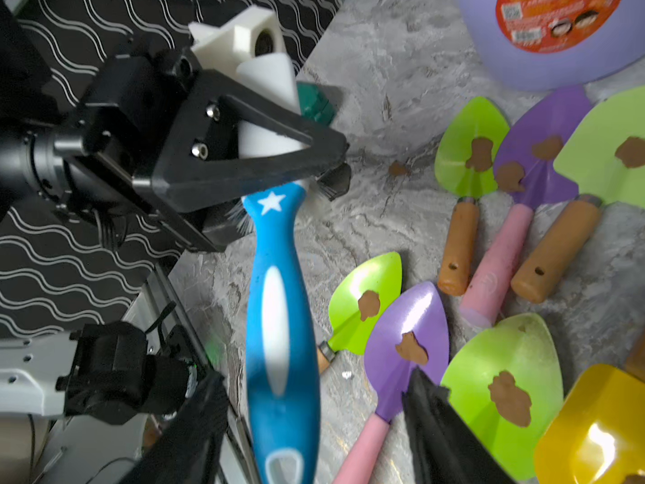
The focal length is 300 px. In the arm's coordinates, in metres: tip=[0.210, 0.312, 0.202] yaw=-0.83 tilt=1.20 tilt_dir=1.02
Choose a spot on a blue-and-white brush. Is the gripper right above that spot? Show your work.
Blue-and-white brush: at (278, 309)
Spot straight below the gripper: (331, 392)
Gap right in the image ~ -0.009 m
Gap up in the image ~ 0.022 m
Image right, in the arm's axes = (cos(yaw), sin(yaw)) = (cos(-0.83), sin(-0.83)) = (0.675, -0.738)
Image up, in the arm's axes = (-sin(yaw), cos(yaw)) = (0.738, 0.675)
Move = gap right * image right + gap up * image up = -0.009 * (0.675, -0.738) + 0.022 * (0.738, 0.675) = (0.010, 0.021) m
Target = tip + move = (0.210, 0.312) + (0.010, 0.021) = (0.220, 0.333) m
Length of the move = sqrt(0.010**2 + 0.021**2) = 0.023 m
Lined up (within 0.02 m)? 0.023 >= 0.02, so no
